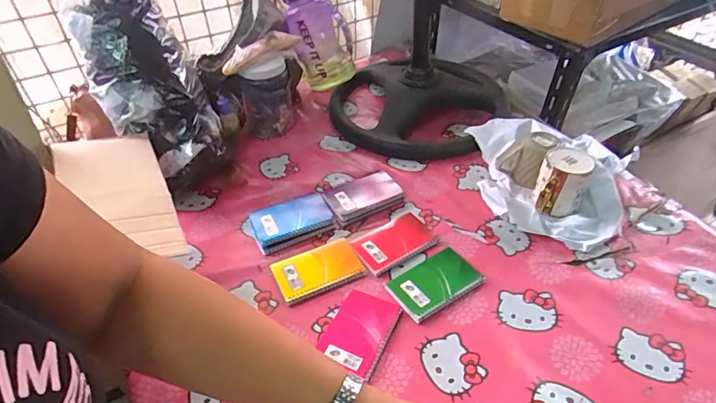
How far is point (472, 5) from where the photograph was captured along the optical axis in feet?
3.592

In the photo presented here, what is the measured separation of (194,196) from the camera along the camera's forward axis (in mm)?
844

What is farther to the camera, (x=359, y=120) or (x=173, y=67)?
(x=359, y=120)

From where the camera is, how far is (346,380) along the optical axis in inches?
14.64

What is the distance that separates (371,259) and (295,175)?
0.848 ft

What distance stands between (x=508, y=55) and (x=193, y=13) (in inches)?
34.43

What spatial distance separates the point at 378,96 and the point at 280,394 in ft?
2.885

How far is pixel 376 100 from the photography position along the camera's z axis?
1107 mm

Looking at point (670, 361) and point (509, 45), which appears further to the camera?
point (509, 45)

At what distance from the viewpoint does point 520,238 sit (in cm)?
74.8

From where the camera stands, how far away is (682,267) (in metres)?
0.683

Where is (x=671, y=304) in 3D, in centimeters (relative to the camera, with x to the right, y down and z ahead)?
(45.0, 14.8, 64.5)

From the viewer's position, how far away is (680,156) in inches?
50.96

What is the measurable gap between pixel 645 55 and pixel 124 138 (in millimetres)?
1600

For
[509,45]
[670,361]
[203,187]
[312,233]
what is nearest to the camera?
[670,361]

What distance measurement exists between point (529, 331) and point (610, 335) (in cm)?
10.7

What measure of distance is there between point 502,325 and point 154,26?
730mm

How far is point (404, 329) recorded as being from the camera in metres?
0.627

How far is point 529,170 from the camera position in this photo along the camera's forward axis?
2.736ft

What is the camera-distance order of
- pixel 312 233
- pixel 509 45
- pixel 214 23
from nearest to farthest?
pixel 312 233, pixel 214 23, pixel 509 45

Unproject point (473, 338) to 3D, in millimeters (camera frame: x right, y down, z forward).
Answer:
(158, 188, 615)

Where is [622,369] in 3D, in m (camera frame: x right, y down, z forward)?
(0.341, 0.218, 0.578)

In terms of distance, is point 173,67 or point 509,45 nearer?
point 173,67
